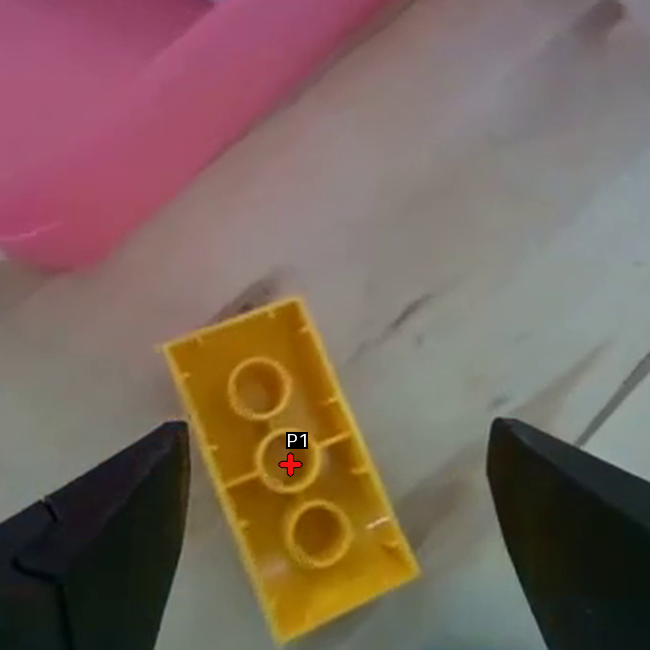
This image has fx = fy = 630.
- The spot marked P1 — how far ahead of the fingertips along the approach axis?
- About 1.8 centimetres
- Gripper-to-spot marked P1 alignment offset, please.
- Left by 1.0 centimetres / down by 1.5 centimetres
